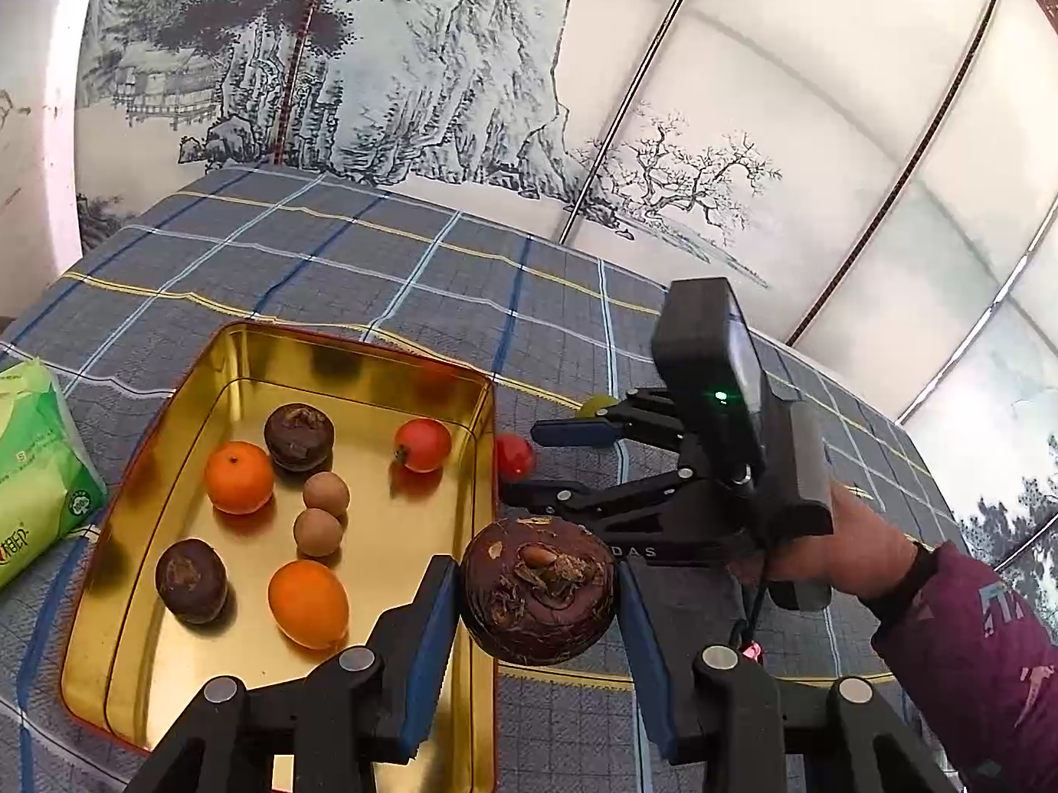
> Which is farther from the spot the photo was taken from, the red tomato near column 420, row 442 or the dark brown fruit near column 535, row 576? Answer in a sentence.
When the red tomato near column 420, row 442 and the dark brown fruit near column 535, row 576 are compared by camera distance, the farther is the red tomato.
> To pick up the dark brown fruit near column 535, row 576, how wide is it across? Answer in a sentence.
The dark brown fruit near column 535, row 576 has a width of 3.5 cm.
> What gripper opening do I need for the red tomato near column 420, row 442? Answer in a sentence.
The real-world width of the red tomato near column 420, row 442 is close to 3.3 cm.
